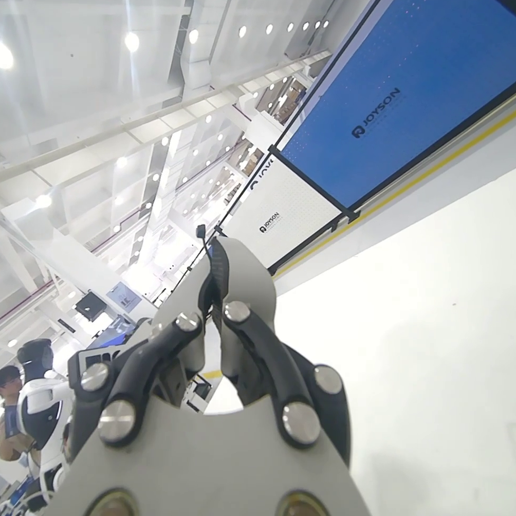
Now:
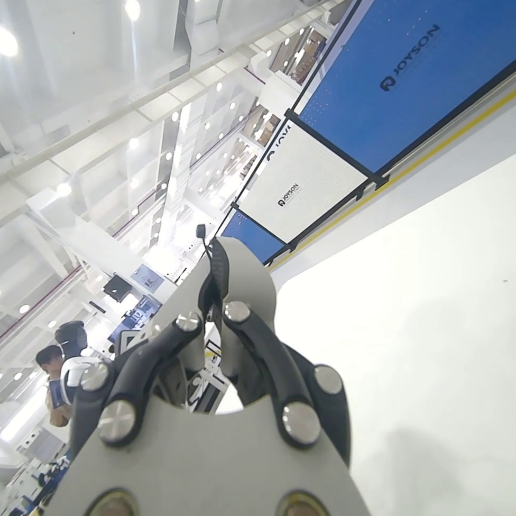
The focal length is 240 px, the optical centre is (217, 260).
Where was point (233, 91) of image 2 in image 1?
[221, 124]
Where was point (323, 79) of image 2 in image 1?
[303, 122]
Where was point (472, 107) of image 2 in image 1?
[429, 157]
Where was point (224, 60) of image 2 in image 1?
[214, 96]
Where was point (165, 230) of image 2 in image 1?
[147, 249]
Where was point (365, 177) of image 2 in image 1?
[339, 211]
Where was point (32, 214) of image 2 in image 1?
[6, 224]
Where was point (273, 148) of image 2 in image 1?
[256, 179]
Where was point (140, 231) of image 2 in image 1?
[120, 248]
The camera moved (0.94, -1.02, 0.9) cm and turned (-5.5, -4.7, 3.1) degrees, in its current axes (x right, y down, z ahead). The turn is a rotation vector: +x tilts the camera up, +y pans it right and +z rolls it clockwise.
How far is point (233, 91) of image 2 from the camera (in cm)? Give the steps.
Same point in image 1: (221, 124)
Lens distortion: small
Without the rotation = (221, 124) rotated by (5.5, 4.7, -3.1) degrees = (233, 91)
Disparity in x = 233 − 233 = 0 px, too small to triangulate
Estimated depth ≈ 704.4 cm
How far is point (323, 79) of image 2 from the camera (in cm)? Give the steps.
Same point in image 1: (303, 122)
Lens distortion: small
Without the rotation = (303, 122) rotated by (5.5, 4.7, -3.1) degrees = (323, 78)
Disparity in y = 78 − 79 = -1 px, too small to triangulate
Estimated depth ≈ 198.6 cm
